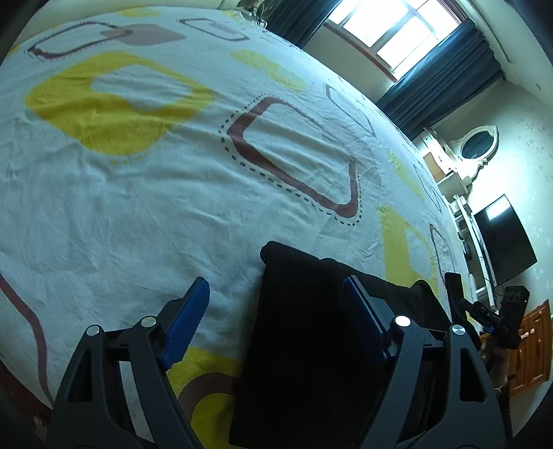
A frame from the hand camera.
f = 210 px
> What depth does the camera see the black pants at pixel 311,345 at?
13 cm
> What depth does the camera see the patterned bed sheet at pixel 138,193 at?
13 cm
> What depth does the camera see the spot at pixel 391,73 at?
215 cm
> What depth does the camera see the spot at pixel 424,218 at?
51 cm
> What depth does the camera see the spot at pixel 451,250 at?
59 cm
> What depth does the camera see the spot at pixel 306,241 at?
20 cm
